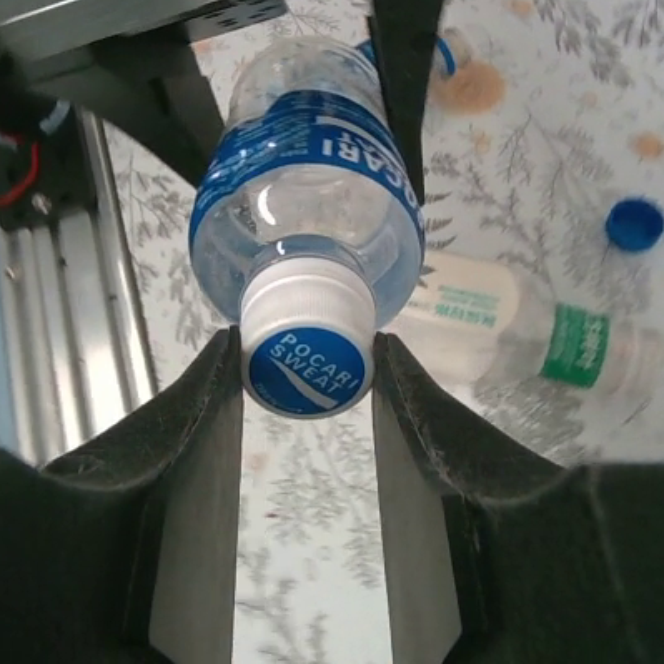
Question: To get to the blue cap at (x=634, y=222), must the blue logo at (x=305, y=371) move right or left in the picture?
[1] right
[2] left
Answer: [1] right

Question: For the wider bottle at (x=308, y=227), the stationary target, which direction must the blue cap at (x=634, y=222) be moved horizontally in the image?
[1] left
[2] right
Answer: [1] left

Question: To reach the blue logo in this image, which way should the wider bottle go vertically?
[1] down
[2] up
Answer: [1] down

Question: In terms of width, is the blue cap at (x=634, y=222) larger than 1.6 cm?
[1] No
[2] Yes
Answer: [2] Yes

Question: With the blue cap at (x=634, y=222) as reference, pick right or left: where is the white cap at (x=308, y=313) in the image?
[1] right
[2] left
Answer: [2] left

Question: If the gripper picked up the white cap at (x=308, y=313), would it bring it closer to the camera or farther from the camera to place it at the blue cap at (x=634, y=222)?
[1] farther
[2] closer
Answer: [1] farther

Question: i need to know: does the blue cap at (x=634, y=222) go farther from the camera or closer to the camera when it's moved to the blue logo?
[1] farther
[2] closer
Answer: [2] closer

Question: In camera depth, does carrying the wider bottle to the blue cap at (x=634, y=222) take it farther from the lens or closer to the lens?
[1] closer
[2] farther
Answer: [2] farther

